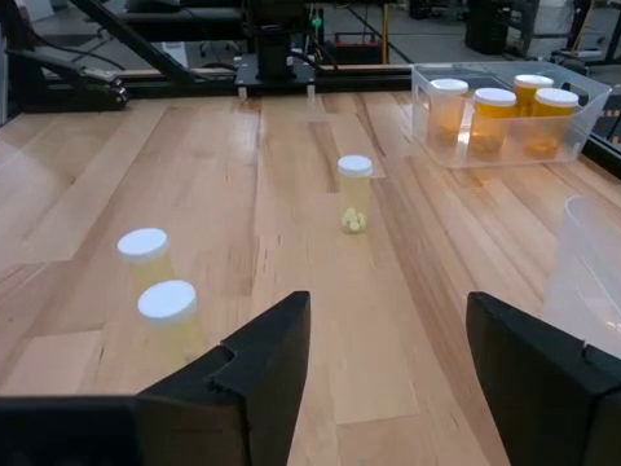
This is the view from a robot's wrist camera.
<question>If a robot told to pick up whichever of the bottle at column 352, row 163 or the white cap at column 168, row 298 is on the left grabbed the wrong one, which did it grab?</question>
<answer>the bottle</answer>
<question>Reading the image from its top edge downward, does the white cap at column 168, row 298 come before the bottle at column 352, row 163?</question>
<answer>no</answer>
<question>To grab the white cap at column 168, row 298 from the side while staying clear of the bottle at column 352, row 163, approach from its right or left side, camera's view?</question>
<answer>left</answer>
